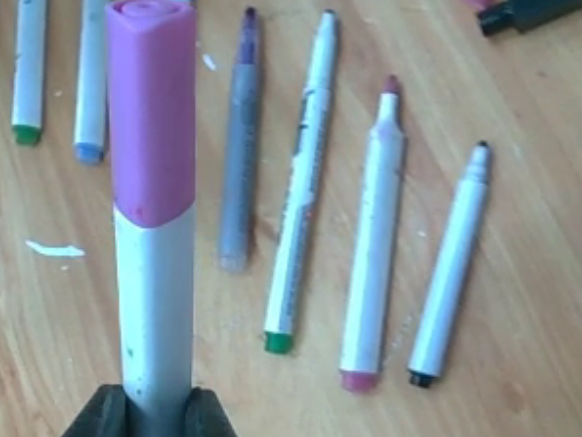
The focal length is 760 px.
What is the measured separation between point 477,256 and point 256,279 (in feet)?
0.267

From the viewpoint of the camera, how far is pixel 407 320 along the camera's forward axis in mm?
271

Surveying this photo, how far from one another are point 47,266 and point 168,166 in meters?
0.245

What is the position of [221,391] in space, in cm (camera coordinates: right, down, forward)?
(-2.7, 6.7, 29.1)

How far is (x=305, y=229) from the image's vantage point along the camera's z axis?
28.5 cm

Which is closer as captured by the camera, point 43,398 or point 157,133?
point 157,133

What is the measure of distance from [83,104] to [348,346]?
0.159 m

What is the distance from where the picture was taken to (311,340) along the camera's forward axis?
0.926 feet

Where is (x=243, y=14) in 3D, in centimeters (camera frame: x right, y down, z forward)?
(-2.0, -8.2, 32.0)

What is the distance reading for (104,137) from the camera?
0.332 metres

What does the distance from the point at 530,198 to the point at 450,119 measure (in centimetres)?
3.9

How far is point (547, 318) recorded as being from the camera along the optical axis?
10.05 inches

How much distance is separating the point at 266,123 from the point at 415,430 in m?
0.130

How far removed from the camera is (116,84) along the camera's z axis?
4.11 inches

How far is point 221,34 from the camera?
32.2cm

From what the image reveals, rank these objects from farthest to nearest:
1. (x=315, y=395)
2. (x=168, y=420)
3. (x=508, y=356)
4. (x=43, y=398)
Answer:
(x=43, y=398) > (x=315, y=395) > (x=508, y=356) > (x=168, y=420)

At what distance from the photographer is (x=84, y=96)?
0.331m

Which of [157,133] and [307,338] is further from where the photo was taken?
[307,338]

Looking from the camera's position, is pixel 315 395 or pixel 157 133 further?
pixel 315 395

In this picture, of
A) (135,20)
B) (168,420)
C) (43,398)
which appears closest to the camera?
(135,20)

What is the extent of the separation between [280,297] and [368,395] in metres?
0.047

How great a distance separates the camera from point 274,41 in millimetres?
312

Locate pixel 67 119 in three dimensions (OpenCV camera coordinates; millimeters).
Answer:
(-102, -45, 345)
